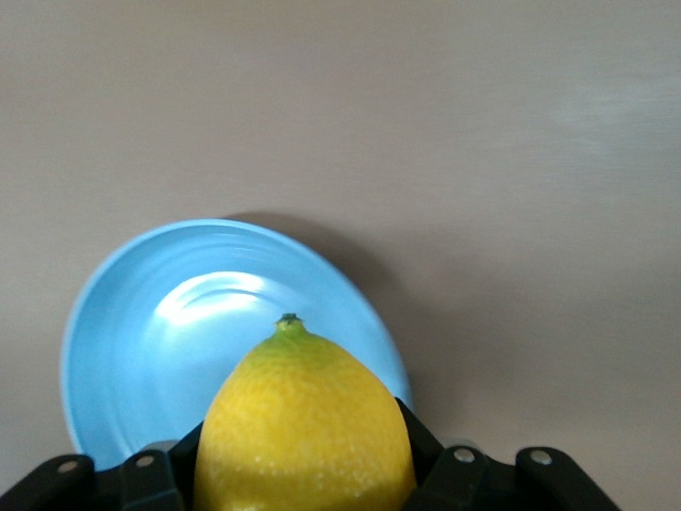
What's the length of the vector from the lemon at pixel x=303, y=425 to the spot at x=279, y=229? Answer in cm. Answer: 12.9 centimeters
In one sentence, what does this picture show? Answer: A yellow lemon sits between the black fingers of a gripper, with a light blue plate behind it on a plain greyish-beige surface.
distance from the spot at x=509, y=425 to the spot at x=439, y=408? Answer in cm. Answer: 3.4 centimeters
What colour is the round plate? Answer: Light blue
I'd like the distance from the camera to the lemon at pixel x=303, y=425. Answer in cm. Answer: 10.1 centimeters
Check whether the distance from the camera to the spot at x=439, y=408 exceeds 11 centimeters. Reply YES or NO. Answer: YES
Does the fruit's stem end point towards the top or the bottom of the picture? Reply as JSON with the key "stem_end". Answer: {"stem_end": "top"}
